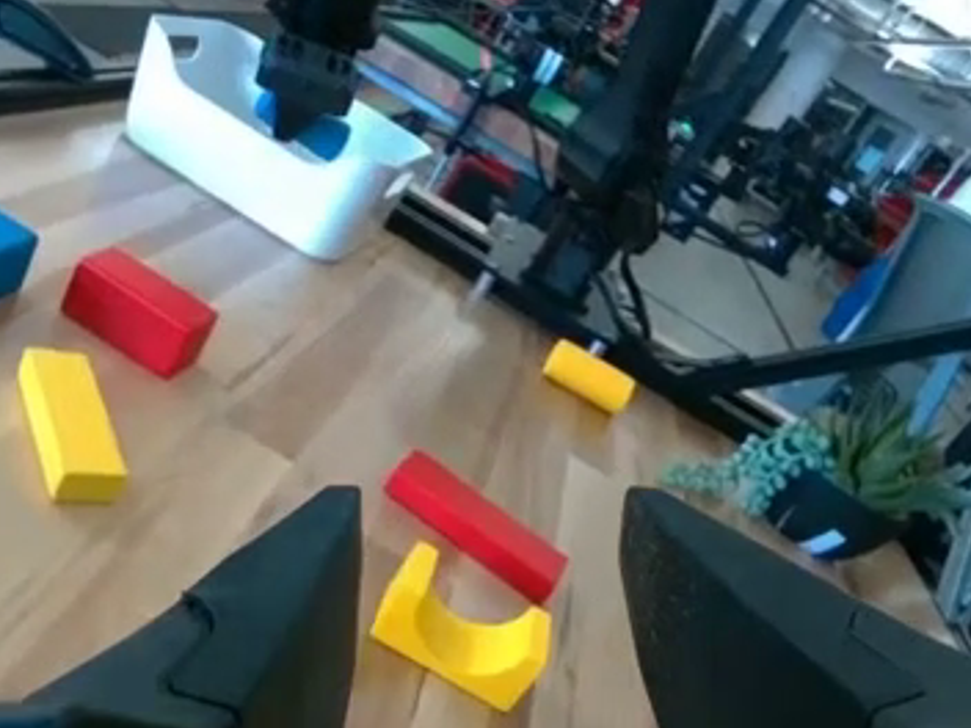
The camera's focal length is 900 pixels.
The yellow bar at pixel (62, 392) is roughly 2.7 cm across.
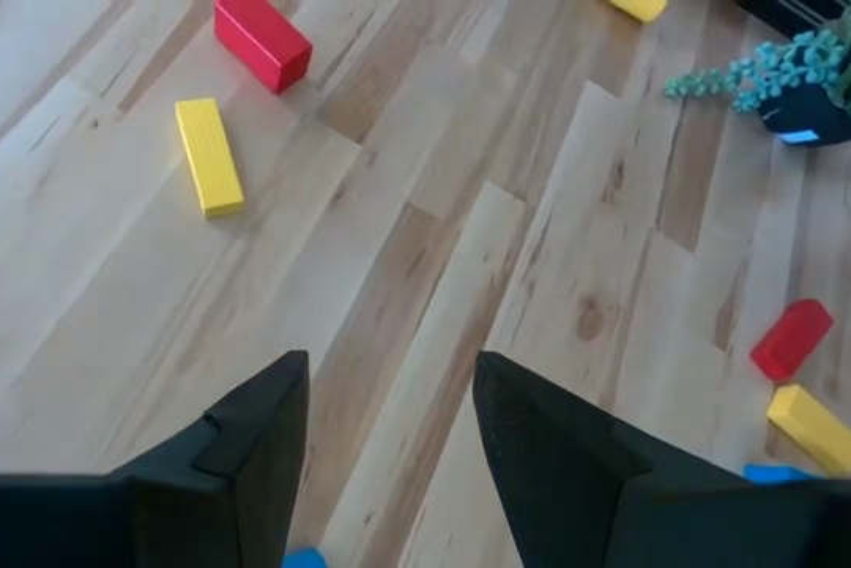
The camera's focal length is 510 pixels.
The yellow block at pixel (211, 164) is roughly 2.4 cm across.
